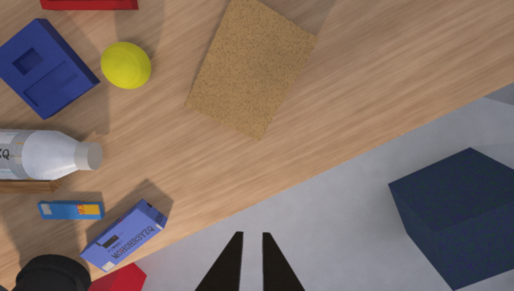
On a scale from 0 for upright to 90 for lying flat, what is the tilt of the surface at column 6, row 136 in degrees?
20°
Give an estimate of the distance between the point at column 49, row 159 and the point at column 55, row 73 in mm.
85mm
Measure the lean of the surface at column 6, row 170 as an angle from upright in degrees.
78°
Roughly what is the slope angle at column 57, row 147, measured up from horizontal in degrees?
57°
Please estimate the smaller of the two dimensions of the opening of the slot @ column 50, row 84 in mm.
17mm
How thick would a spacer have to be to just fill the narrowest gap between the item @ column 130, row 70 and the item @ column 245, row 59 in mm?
40mm
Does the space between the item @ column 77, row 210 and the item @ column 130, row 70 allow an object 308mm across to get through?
nope
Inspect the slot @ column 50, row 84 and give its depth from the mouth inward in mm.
3mm
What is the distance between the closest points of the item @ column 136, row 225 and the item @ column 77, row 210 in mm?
15mm
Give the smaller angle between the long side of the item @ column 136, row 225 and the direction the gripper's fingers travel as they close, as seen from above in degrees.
42°
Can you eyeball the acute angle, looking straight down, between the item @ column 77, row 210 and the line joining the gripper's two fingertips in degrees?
0°
